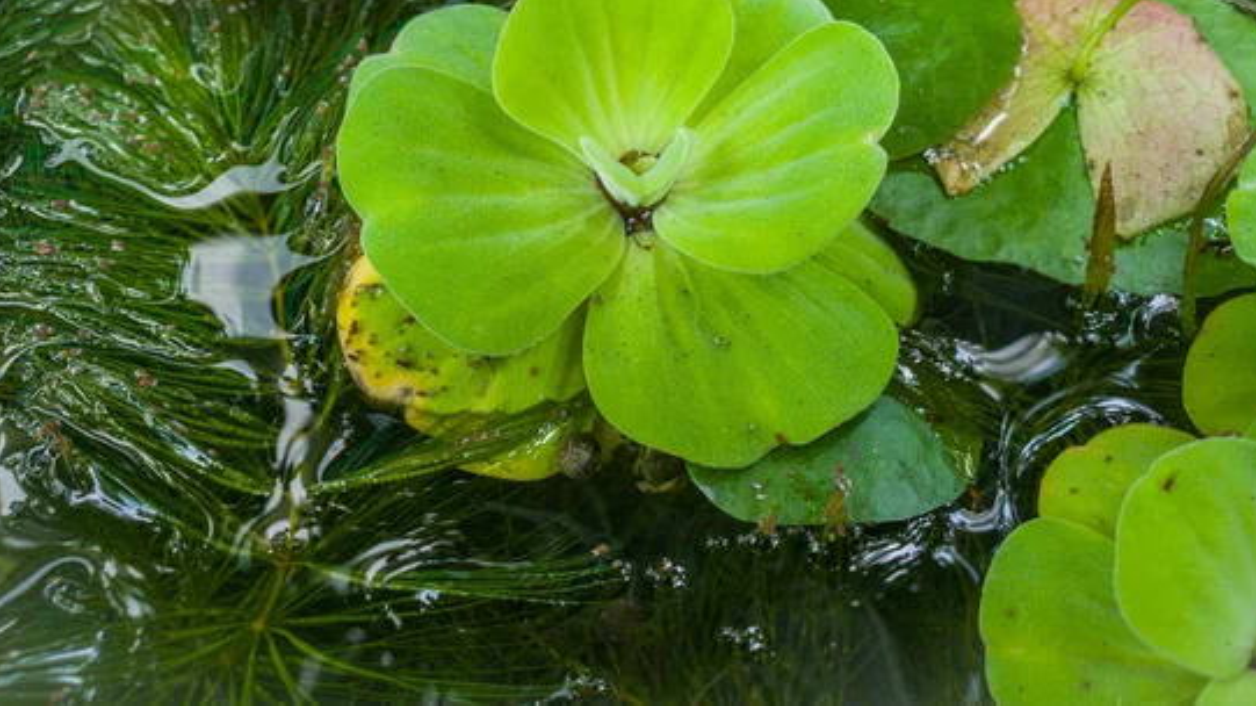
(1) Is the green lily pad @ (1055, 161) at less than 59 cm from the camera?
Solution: Yes.
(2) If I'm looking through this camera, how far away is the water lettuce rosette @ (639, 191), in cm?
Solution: About 33.7 cm.
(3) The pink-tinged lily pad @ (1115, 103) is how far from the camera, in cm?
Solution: About 38.0 cm.
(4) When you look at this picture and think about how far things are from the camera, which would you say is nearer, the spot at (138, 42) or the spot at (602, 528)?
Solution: The spot at (602, 528).
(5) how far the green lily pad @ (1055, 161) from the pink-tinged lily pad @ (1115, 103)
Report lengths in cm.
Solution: About 1.9 cm.
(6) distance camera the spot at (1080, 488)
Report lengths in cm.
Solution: About 34.2 cm.
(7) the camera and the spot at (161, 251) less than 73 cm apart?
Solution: Yes.
